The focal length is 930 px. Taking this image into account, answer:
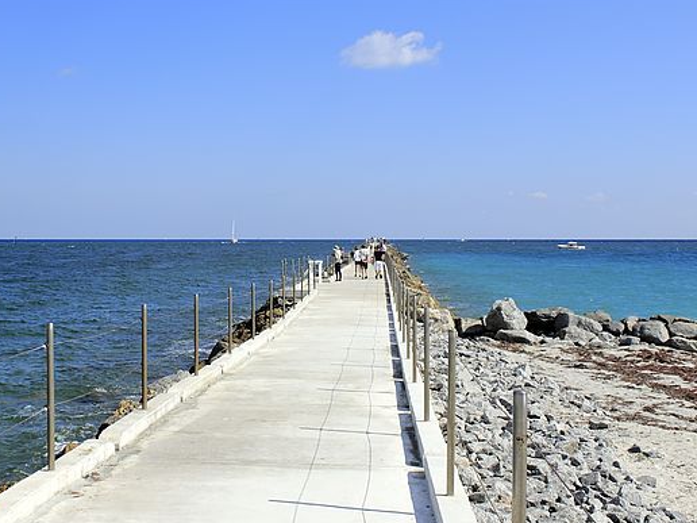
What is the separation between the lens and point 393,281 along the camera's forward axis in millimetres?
27447

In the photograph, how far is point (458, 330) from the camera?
94.9 ft

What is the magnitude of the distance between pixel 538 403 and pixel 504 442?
15.5 ft

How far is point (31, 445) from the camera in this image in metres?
13.3

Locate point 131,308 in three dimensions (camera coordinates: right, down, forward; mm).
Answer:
(-9052, 1988, 38220)

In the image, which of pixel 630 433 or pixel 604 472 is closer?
pixel 604 472

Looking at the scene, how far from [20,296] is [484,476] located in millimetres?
37735

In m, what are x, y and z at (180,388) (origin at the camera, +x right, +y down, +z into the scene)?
(-2.08, 1.58, 11.38)

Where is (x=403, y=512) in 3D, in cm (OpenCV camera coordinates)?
(39, 183, 681)

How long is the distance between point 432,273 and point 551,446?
64.9m

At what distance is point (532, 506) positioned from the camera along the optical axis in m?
8.47

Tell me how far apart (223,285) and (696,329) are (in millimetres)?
29779

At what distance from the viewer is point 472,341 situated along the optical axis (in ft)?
87.4

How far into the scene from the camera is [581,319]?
29.1 meters

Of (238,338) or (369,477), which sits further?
(238,338)

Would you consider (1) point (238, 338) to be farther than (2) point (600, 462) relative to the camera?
Yes

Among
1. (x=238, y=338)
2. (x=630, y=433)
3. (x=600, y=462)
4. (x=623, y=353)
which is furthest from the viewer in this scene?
(x=623, y=353)

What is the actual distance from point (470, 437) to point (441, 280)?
5530cm

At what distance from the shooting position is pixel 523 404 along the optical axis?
4.63 m

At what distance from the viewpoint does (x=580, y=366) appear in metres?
23.5

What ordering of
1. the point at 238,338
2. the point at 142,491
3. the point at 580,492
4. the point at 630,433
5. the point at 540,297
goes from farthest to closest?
the point at 540,297 → the point at 238,338 → the point at 630,433 → the point at 580,492 → the point at 142,491

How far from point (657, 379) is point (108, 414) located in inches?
502

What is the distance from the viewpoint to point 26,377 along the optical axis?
19072 millimetres
